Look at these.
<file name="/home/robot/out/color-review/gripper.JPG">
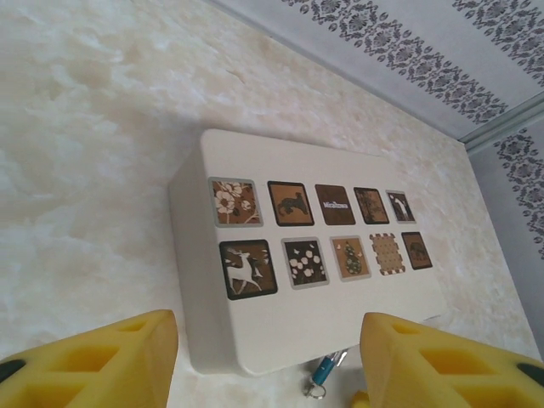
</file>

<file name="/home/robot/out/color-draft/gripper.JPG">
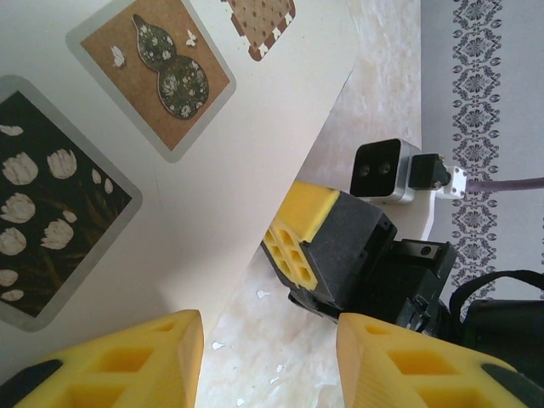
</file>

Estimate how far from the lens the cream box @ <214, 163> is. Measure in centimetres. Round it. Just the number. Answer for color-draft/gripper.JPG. 11
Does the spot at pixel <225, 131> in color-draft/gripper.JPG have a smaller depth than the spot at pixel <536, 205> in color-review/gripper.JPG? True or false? True
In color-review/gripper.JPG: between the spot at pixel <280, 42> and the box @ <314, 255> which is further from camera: spot at pixel <280, 42>
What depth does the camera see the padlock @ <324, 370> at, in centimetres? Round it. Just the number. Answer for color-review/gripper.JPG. 30
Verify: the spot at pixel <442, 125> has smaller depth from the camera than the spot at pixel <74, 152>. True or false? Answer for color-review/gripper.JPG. False
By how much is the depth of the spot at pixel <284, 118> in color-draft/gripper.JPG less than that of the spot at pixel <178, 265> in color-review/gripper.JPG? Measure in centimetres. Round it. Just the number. 15
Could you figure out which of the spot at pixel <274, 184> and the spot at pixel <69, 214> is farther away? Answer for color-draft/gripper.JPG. spot at pixel <274, 184>
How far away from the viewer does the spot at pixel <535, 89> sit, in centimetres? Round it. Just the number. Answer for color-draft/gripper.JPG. 52
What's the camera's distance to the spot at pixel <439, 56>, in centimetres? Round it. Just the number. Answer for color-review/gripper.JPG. 61
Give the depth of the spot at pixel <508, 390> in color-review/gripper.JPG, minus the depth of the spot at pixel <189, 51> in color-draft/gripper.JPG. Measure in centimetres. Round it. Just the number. -4
